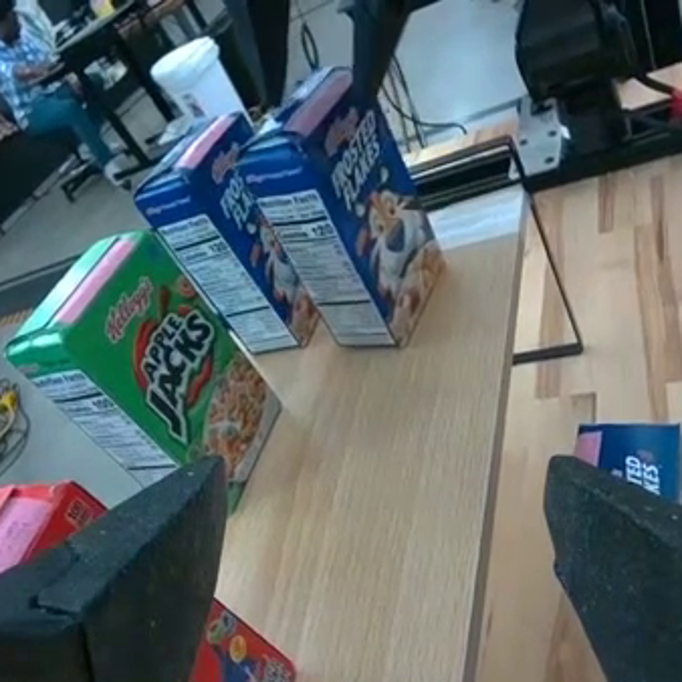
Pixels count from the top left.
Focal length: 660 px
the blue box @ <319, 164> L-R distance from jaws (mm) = left: 15
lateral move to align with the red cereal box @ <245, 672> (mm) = left: 38
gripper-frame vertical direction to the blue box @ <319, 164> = up
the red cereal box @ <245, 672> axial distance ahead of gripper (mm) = 72
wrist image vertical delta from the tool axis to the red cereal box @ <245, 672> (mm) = down: 113
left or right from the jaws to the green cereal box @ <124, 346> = left
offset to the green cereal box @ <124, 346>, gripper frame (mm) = left: 96; down: 29; forward: 164
